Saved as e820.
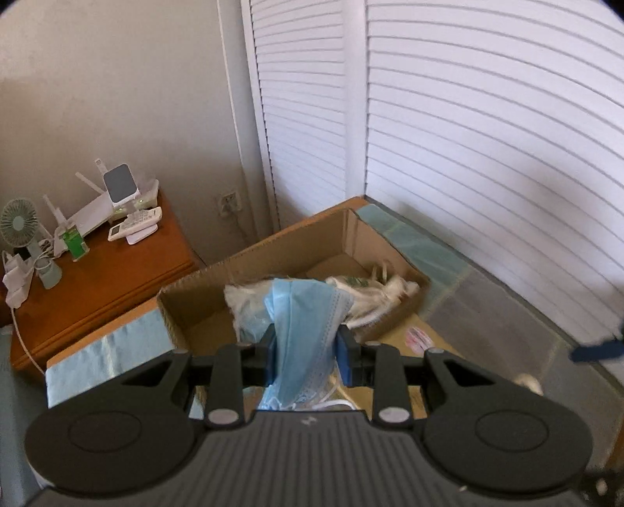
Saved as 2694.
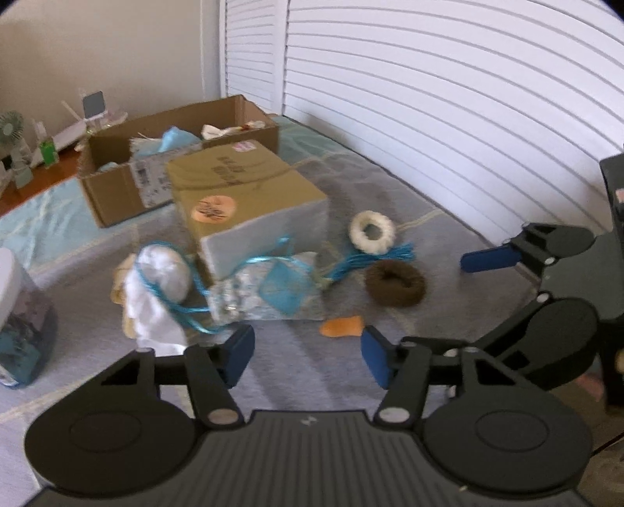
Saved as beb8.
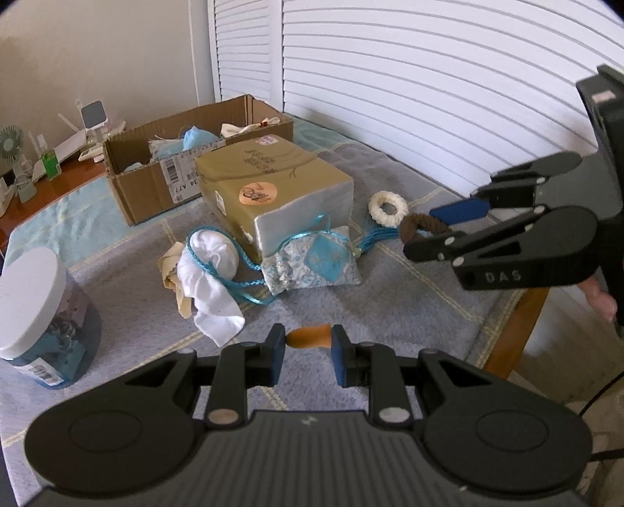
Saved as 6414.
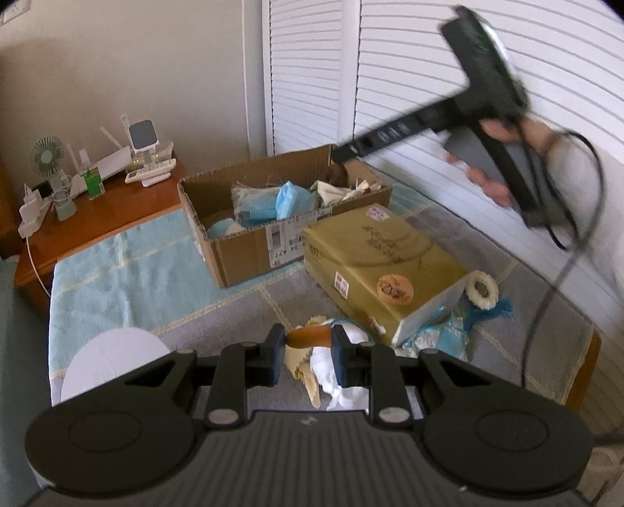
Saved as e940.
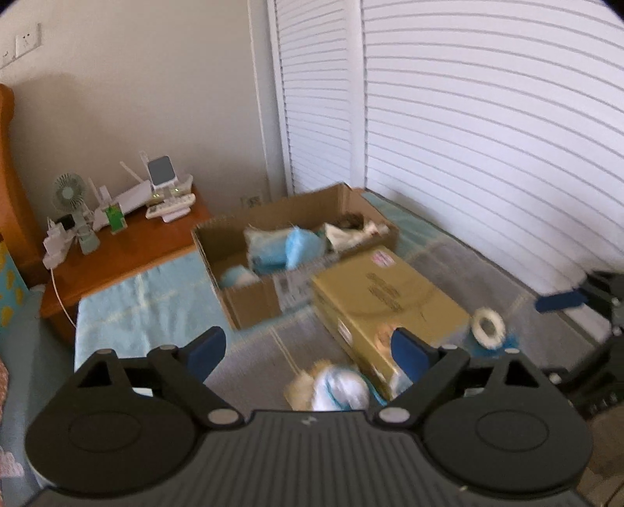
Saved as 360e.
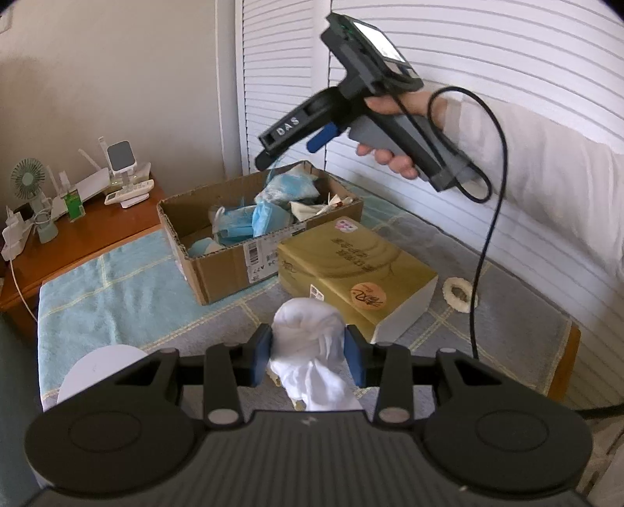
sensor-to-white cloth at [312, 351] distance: 133 mm.
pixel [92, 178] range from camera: 635 mm.
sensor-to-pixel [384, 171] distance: 484 mm.
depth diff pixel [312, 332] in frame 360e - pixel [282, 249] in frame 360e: -147 mm.
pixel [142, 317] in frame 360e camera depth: 282 mm.
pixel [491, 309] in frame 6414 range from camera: 262 mm.
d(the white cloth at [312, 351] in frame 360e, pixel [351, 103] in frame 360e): 202 mm.
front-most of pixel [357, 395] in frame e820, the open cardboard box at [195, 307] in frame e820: Pixel [357, 395] in frame e820.
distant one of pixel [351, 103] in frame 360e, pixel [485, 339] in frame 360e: Pixel [485, 339] in frame 360e.
